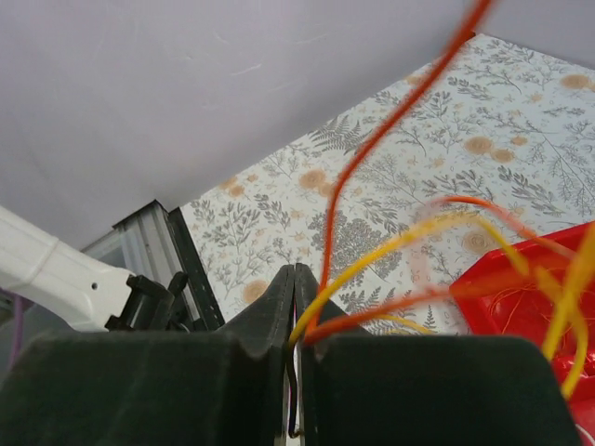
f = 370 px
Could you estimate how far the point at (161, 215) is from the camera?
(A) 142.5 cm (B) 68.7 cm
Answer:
B
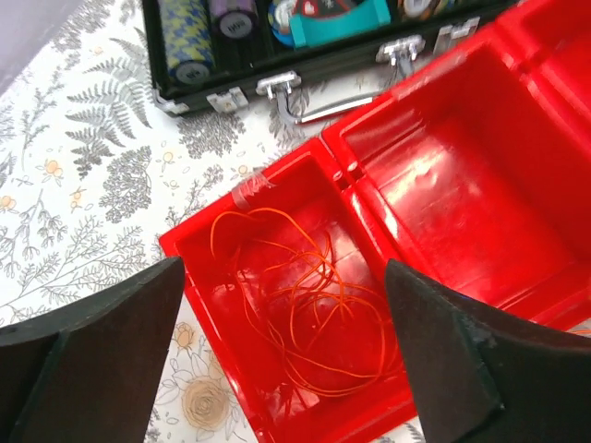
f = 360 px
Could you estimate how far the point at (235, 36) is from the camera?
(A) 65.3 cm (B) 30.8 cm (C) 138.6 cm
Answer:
B
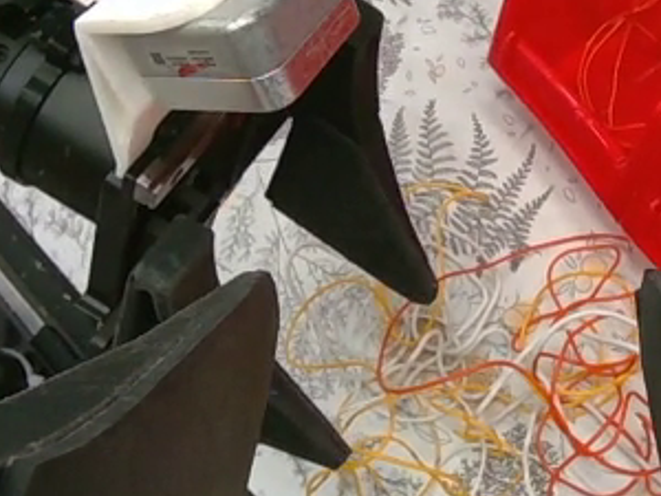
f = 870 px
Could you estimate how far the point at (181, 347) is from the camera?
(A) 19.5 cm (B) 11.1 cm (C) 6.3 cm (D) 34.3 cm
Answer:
B
